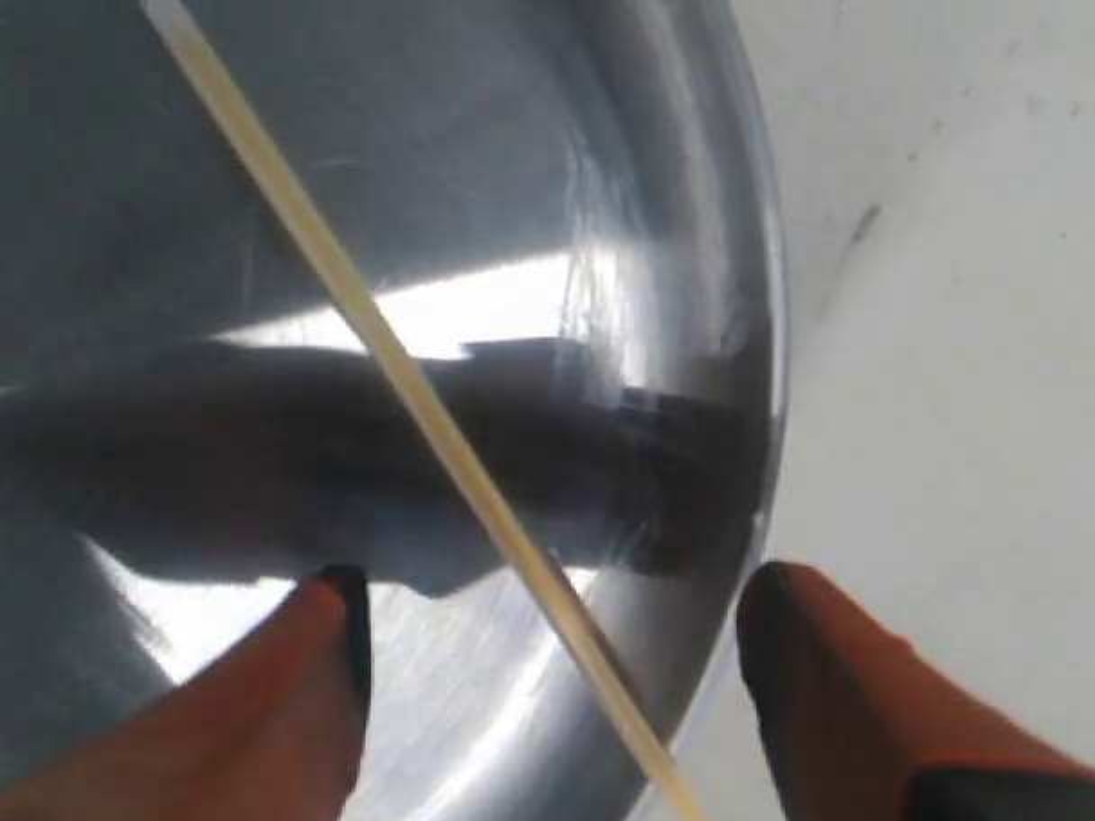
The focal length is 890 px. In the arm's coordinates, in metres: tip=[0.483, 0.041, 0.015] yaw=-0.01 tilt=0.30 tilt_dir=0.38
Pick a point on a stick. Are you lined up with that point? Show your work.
Stick: at (388, 353)
Spot straight below the gripper: (516, 538)
Offset right in the picture ≈ -0.020 m
Offset up in the picture ≈ 0.032 m
Picture right, in the arm's axes = (cos(yaw), sin(yaw)) = (cos(-0.01), sin(-0.01)) = (1.000, -0.010)
Picture up, in the arm's axes = (-sin(yaw), cos(yaw)) = (0.010, 1.000)
Move = offset right × picture right + offset up × picture up = -0.020 × (1.000, -0.010) + 0.032 × (0.010, 1.000) = (-0.020, 0.032) m
New position = tip + move = (0.483, 0.041) + (-0.020, 0.032) = (0.463, 0.073) m
Distance to move = √((-0.020)² + 0.032²) = 0.038 m
Lined up (within 0.02 m)? 0.038 ≥ 0.02, so no
